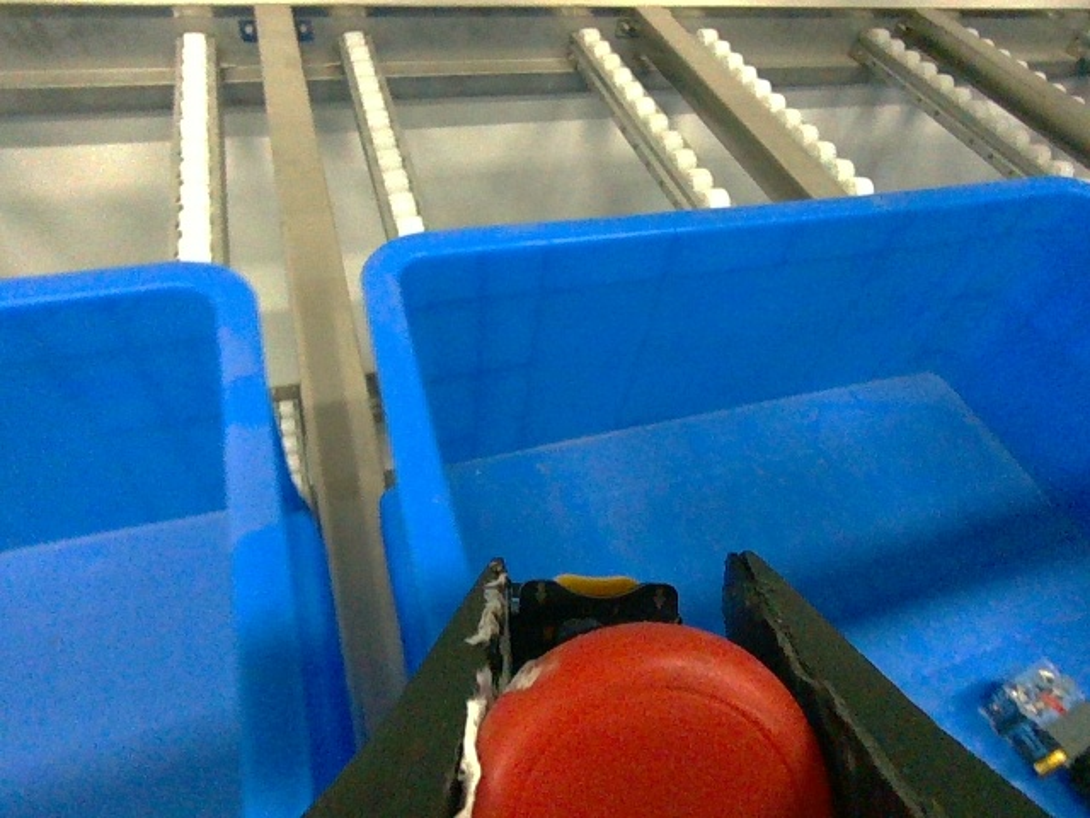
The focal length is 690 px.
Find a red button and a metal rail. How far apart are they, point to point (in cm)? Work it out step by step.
Red button: pixel (648, 725), depth: about 6.8 cm
Metal rail: pixel (324, 411), depth: about 40.8 cm
Gap across the image: about 15.2 cm
Depth gap = 40.8 - 6.8 = 34.0 cm
Total distance = sqrt(gap across the image^2 + depth gap^2) = sqrt(15.2^2 + 34.0^2) = 37.2 cm
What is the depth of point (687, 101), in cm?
80.5
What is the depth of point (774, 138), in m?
0.719
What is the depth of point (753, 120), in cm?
73.7
